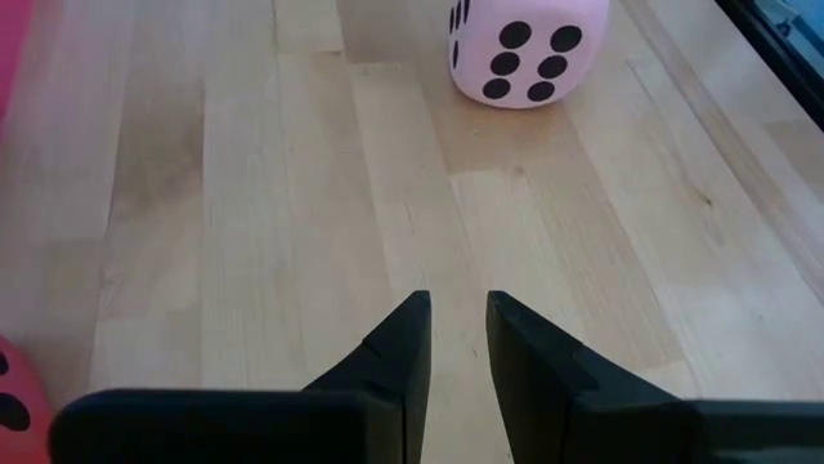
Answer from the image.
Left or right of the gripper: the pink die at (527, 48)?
right

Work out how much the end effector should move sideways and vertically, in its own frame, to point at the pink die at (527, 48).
right by 5.1 cm and up by 7.4 cm

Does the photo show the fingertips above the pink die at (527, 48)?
no

